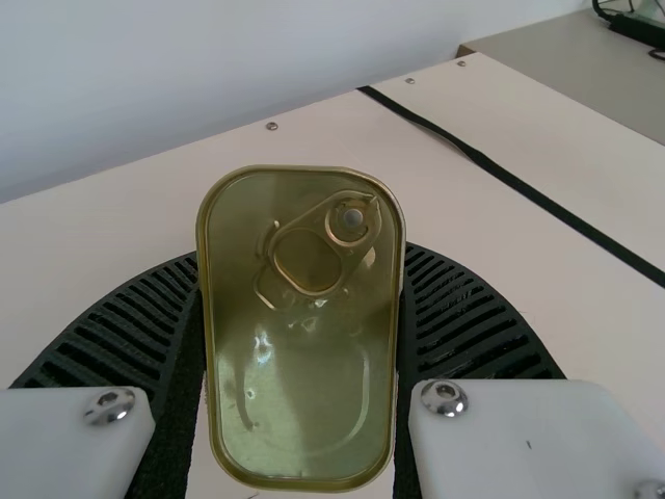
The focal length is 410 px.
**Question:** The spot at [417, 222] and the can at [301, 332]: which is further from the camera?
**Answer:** spot at [417, 222]

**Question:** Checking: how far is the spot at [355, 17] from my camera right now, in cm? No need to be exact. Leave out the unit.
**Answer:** 54

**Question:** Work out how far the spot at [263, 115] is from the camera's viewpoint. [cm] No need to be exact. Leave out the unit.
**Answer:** 53

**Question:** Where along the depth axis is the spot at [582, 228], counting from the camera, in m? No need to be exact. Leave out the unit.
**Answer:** 0.43

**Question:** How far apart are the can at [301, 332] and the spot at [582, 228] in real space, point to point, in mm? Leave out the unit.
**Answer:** 418

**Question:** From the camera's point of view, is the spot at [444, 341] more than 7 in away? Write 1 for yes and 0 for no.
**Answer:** 0

